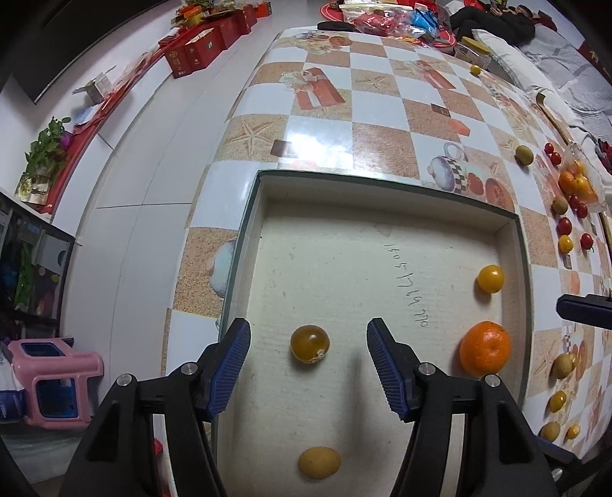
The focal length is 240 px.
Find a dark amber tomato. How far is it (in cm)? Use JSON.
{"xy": [310, 343], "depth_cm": 12.8}
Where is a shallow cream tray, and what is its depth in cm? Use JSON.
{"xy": [344, 267], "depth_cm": 16.0}
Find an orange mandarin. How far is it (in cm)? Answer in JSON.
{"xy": [485, 348], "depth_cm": 11.1}
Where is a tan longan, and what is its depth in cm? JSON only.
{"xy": [319, 462], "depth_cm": 10.3}
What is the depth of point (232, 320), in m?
0.130
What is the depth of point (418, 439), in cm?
4.4
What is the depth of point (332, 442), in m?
0.124
